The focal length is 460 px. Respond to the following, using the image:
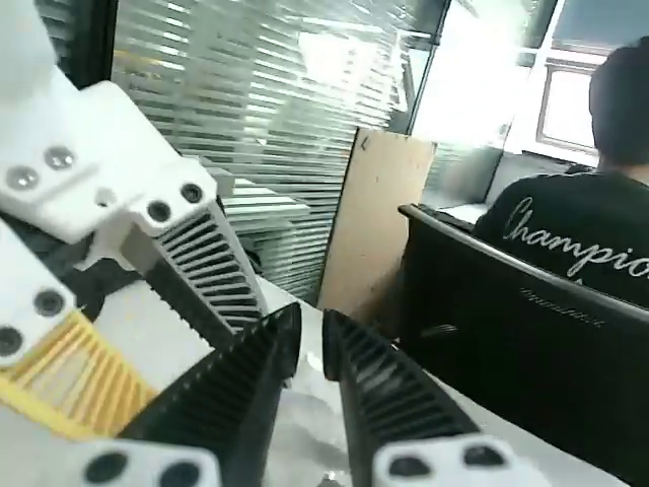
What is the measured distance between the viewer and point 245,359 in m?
0.10

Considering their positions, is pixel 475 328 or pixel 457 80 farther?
pixel 457 80

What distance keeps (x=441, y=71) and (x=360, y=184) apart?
1.496ft

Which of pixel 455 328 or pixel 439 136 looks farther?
pixel 439 136

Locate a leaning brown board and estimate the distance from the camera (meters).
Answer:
[380, 224], 1.307 meters

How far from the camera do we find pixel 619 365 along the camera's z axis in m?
0.51

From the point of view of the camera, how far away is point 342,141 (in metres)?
1.13

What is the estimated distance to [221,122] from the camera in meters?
0.87

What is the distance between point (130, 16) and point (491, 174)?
1.49 metres

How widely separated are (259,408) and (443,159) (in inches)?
59.54

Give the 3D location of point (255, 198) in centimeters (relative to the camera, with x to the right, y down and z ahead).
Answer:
(-17.9, -10.1, 101.0)

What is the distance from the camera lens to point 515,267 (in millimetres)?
553

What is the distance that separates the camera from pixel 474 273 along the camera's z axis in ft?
1.95

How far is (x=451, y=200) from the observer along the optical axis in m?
1.67

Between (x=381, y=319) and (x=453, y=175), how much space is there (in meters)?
0.57

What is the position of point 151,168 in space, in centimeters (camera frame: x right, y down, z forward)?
(-5.7, -2.3, 14.3)

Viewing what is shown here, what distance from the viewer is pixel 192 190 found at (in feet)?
0.49
